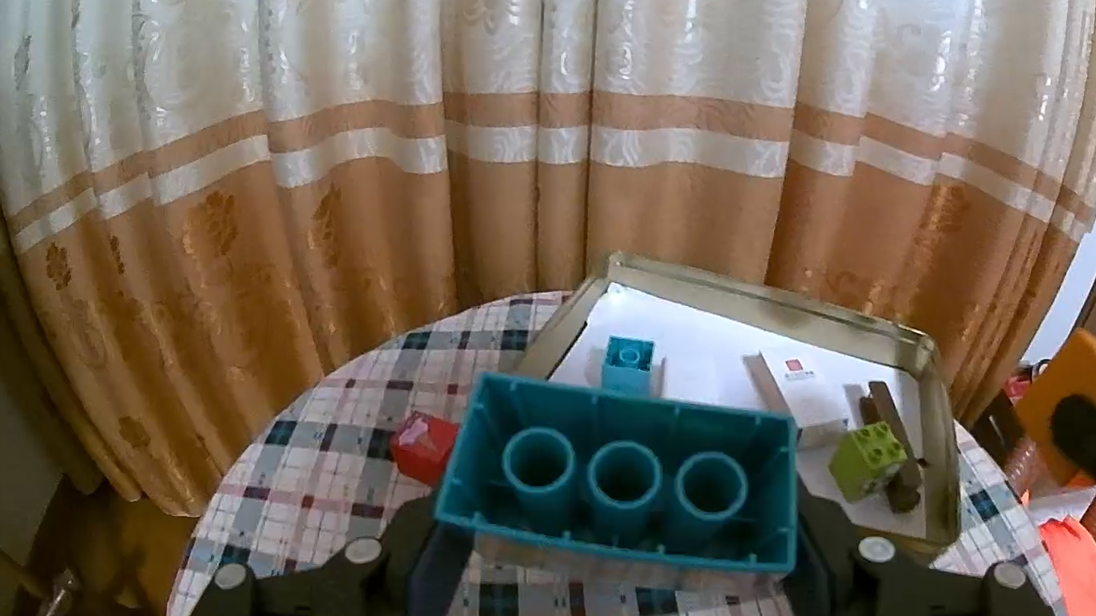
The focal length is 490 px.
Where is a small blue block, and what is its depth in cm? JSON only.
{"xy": [626, 368], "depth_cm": 30.9}
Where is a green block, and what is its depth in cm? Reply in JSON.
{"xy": [871, 455], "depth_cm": 25.7}
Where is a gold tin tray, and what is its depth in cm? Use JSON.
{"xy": [777, 311], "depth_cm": 39.2}
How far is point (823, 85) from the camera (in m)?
0.416
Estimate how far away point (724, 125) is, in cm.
40.8
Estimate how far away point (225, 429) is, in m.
0.587
